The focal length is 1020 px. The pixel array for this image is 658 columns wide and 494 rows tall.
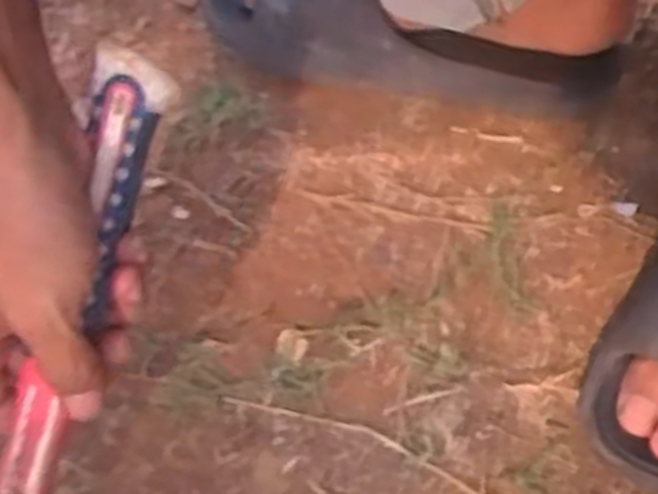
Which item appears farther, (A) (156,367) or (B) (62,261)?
(A) (156,367)

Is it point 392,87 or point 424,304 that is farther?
point 392,87

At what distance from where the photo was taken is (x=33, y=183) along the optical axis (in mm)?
394

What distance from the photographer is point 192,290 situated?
1.900ft

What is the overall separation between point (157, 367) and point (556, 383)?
20.9 cm

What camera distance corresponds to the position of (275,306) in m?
0.565

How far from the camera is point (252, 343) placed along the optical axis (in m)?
0.554

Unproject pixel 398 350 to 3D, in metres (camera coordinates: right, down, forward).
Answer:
(0.037, 0.054, 0.531)

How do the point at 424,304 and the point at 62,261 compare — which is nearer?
the point at 62,261

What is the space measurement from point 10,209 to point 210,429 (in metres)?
0.176

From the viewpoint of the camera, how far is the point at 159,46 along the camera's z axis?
26.22 inches

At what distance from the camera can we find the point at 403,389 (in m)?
0.522

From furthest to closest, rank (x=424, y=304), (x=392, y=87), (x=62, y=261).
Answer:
(x=392, y=87)
(x=424, y=304)
(x=62, y=261)

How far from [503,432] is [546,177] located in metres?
0.156

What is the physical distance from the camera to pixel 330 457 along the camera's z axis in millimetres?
508

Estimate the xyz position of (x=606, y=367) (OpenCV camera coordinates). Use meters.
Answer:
(0.134, 0.058, 0.473)

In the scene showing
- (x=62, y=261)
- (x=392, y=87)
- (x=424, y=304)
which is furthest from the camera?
(x=392, y=87)

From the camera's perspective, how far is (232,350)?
554 millimetres

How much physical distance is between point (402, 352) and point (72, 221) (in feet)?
0.629

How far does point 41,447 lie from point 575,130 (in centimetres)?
32.5

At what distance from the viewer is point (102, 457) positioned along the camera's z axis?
1.782 feet

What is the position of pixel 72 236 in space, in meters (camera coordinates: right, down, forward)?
(-0.091, -0.003, 0.404)

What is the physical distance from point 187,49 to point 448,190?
0.636ft
